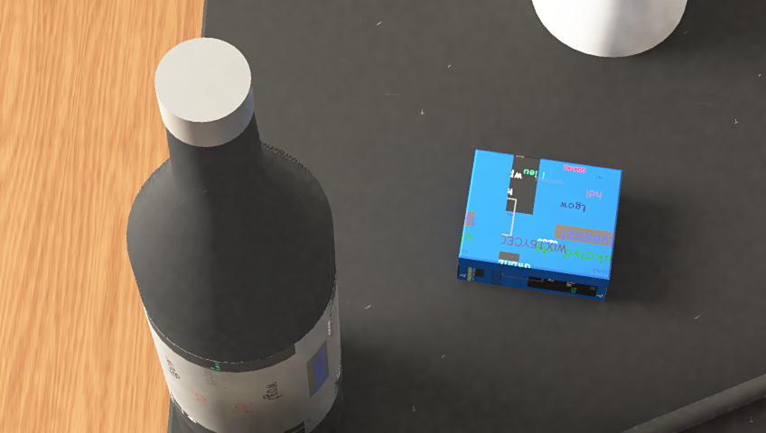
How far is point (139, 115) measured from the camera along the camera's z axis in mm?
1994

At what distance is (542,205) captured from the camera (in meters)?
0.87

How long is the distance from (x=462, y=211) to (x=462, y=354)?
72mm

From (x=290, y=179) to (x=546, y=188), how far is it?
9.32 inches

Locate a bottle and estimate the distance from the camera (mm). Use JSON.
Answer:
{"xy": [235, 260], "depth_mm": 655}

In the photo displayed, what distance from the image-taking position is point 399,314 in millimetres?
879

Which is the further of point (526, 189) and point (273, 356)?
point (526, 189)

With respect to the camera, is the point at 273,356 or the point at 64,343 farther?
the point at 64,343

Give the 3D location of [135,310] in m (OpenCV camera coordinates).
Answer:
(-0.248, 0.095, 1.901)

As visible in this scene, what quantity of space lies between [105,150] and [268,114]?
1.08 meters

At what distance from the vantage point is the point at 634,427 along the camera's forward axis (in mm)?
848

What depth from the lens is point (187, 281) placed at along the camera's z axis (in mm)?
665

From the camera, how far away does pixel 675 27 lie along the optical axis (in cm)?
94.3

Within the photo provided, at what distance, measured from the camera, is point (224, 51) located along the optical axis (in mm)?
593

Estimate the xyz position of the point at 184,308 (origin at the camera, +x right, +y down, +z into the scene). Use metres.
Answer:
(-0.071, 0.033, 0.675)

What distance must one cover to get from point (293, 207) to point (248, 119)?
0.07m

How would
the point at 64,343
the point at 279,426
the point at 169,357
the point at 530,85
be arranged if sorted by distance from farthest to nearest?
the point at 64,343 → the point at 530,85 → the point at 279,426 → the point at 169,357

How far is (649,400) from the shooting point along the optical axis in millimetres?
862
